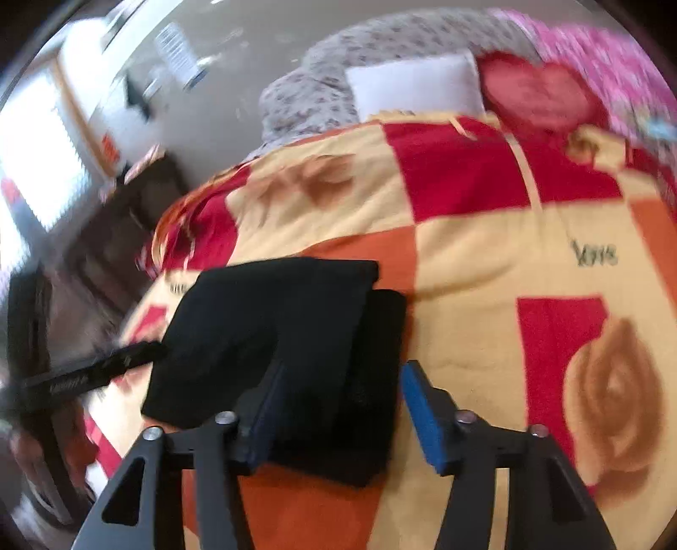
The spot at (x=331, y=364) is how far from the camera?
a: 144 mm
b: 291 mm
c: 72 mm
a
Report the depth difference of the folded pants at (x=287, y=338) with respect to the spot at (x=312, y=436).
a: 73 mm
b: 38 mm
b
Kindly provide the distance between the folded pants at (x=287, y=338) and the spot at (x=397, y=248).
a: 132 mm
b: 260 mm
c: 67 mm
a
